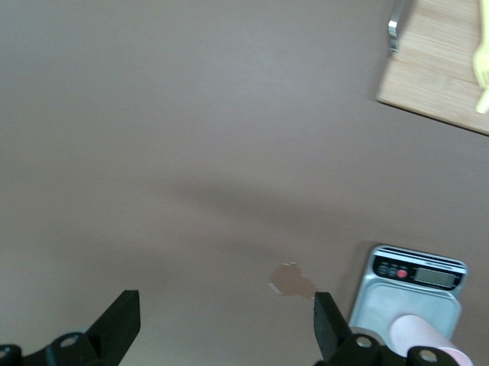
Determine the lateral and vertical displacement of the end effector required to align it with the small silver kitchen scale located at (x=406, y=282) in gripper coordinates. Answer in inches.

9.9 in right, 4.3 in down.

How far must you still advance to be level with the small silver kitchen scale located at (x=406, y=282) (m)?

Approx. 0.272 m.

